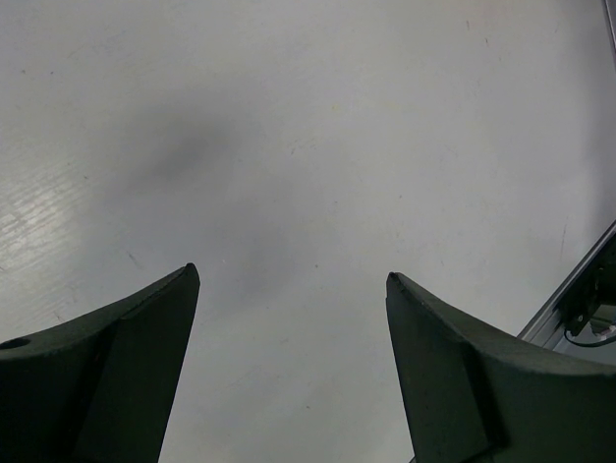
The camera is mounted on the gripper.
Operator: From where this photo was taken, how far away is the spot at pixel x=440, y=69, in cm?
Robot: Approximately 43.0cm.
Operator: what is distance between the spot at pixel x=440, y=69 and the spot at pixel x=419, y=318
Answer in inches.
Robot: Approximately 15.8in.
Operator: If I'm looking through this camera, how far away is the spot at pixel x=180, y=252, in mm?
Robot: Approximately 312mm.
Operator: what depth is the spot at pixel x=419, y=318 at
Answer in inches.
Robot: Approximately 4.2in.
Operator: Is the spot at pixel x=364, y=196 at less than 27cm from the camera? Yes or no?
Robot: No.
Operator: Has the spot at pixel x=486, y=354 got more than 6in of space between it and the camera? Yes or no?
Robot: No.
